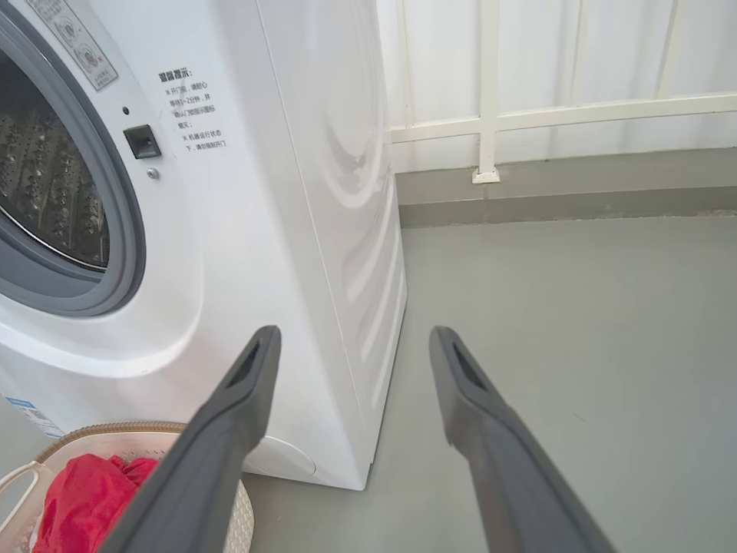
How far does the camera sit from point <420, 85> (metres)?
0.978

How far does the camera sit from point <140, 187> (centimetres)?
27.9

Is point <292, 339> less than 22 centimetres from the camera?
No

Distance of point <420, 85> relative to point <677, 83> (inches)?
23.7

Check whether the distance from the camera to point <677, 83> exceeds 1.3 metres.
No

